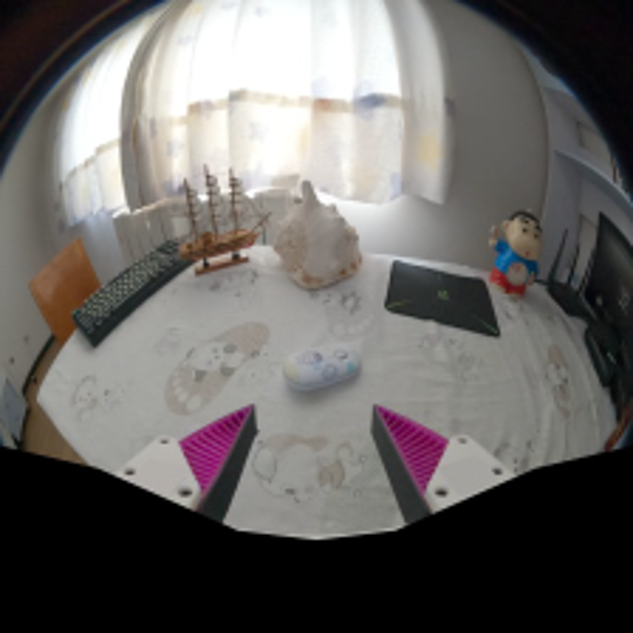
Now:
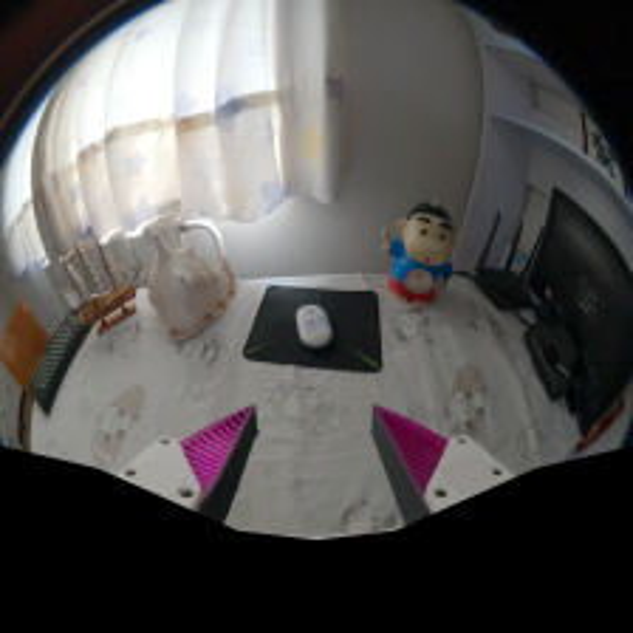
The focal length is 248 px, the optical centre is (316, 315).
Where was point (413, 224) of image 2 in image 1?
[516, 224]
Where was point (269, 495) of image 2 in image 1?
hidden
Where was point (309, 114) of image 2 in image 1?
[427, 124]
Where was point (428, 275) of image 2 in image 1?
[524, 269]
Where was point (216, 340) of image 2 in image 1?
[354, 293]
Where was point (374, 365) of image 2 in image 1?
[494, 332]
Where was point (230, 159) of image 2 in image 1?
[366, 144]
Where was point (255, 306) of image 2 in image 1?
[386, 273]
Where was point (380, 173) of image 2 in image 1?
[476, 187]
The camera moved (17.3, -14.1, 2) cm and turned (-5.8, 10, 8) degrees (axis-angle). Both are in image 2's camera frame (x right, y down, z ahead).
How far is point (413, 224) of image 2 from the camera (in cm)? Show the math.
In image 1: (516, 224)
Lens distortion: too large to triangulate
Depth by eye ≈ 42.7 cm
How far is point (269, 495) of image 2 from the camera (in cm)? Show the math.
In image 1: hidden, so can't triangulate
Depth by eye ≈ 26.6 cm
